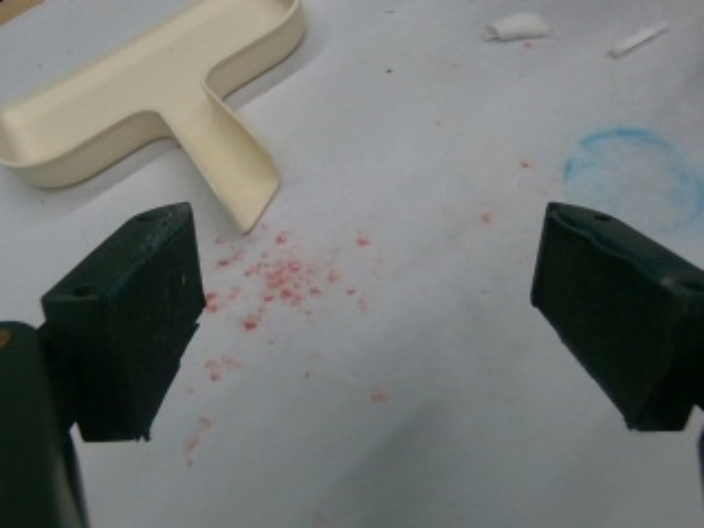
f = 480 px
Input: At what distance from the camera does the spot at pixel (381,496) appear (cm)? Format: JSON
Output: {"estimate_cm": 13.4}
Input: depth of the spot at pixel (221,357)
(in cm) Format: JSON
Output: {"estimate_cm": 16.6}
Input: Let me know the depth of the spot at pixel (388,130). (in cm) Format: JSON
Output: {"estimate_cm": 20.7}
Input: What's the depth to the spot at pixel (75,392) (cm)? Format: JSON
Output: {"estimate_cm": 7.4}
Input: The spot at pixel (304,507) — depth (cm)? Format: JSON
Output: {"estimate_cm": 13.6}
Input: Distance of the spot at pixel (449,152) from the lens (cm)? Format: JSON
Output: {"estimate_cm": 19.4}
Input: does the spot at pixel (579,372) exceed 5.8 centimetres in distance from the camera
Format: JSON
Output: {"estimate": true}
